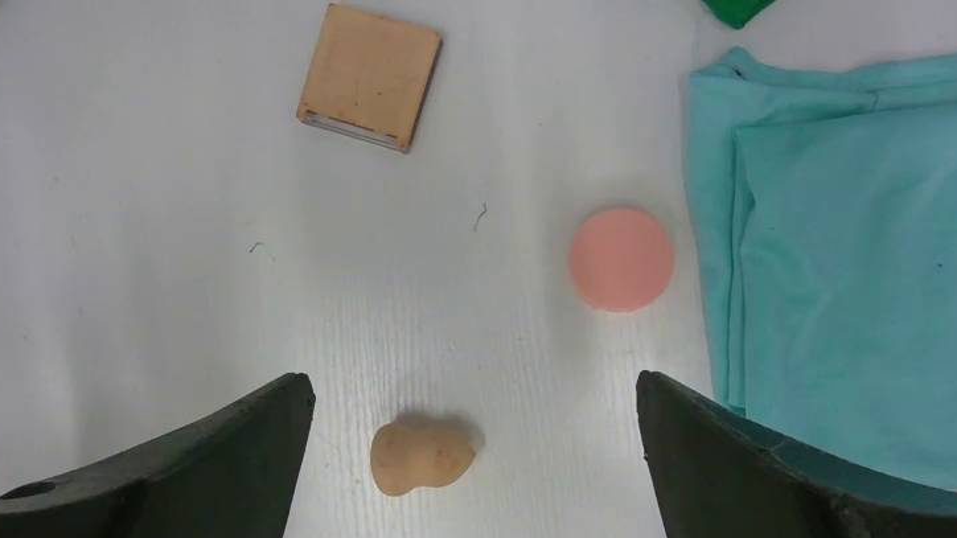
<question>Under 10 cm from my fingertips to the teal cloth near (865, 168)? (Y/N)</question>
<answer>N.</answer>
